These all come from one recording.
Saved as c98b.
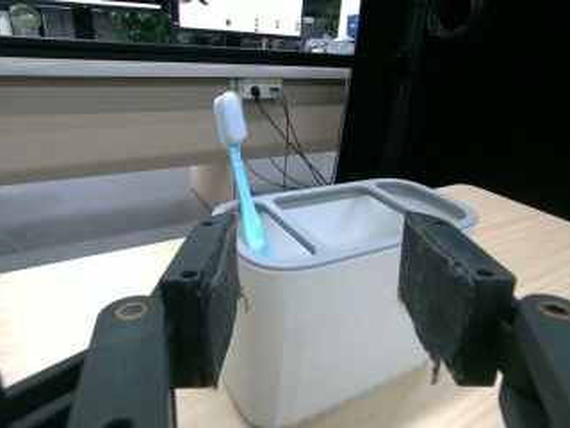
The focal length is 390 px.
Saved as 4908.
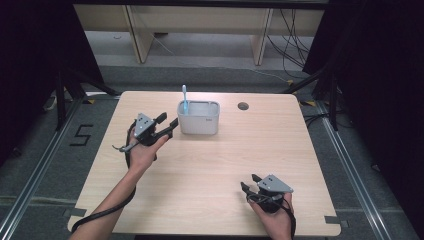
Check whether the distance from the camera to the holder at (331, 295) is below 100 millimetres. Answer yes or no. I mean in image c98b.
no

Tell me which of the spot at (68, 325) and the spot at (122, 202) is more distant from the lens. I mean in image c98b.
the spot at (122, 202)

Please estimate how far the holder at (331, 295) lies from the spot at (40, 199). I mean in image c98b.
2352 millimetres

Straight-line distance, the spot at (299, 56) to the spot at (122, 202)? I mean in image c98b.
1409 millimetres

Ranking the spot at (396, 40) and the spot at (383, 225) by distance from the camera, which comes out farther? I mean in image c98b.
the spot at (396, 40)

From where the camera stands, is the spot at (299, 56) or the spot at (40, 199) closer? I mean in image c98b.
the spot at (299, 56)

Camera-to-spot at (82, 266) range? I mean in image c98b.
355 millimetres

